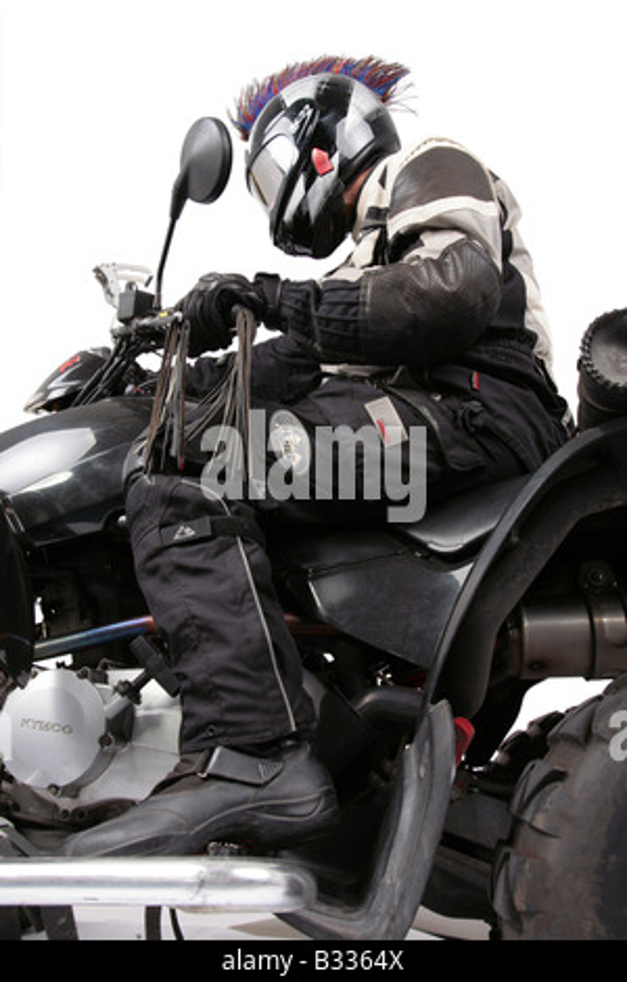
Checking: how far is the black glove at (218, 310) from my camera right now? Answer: 5.9 feet
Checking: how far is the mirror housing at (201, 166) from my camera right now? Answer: 5.9 feet
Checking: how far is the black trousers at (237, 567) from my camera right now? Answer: 5.6 feet
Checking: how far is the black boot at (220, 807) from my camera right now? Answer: 5.4 feet
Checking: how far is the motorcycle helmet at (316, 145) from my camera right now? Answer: 7.0 feet
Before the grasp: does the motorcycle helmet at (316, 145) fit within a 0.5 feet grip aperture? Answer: no
